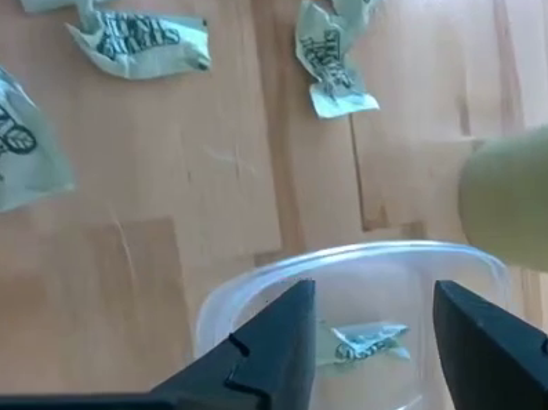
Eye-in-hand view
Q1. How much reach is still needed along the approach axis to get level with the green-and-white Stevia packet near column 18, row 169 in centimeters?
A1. 3.5 cm

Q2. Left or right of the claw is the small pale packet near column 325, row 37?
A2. left

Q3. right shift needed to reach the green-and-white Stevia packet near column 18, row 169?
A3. no

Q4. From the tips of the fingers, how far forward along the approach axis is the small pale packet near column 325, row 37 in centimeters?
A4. 11.7 cm

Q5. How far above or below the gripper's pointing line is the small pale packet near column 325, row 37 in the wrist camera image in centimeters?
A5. up 6.4 cm

